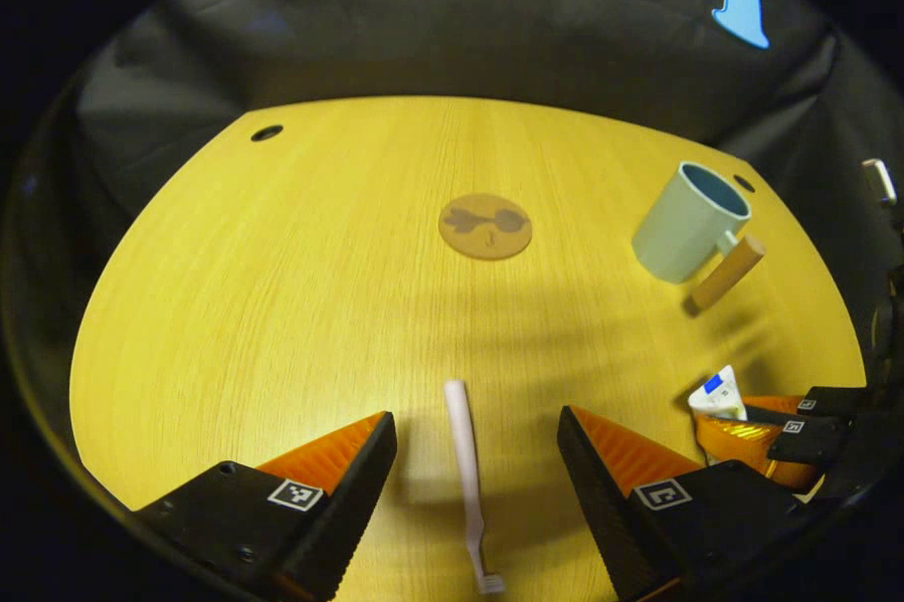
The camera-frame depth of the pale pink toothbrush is 149 mm.
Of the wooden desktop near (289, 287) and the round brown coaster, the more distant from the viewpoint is the round brown coaster.
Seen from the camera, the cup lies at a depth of 206 mm.
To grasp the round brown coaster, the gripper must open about 82 mm.
